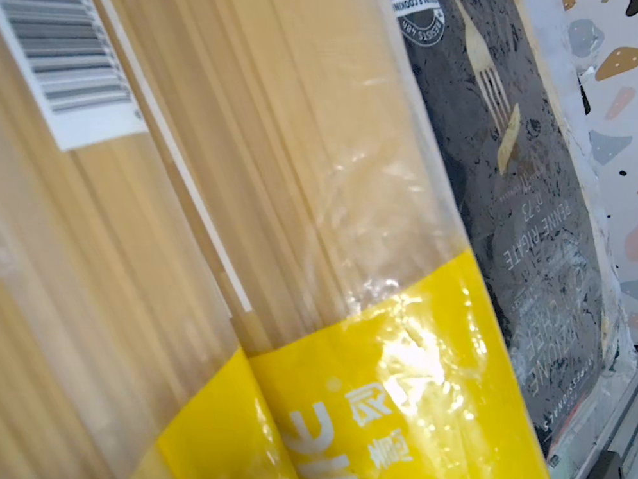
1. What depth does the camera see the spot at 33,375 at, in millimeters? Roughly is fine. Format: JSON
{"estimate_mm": 57}
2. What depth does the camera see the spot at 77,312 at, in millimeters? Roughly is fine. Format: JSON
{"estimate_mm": 65}
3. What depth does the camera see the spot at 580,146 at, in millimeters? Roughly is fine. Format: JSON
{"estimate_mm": 482}
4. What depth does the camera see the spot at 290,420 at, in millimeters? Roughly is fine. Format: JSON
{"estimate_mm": 95}
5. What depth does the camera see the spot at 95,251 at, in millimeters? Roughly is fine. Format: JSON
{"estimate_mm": 69}
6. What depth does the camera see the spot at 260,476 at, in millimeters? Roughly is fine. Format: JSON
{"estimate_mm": 85}
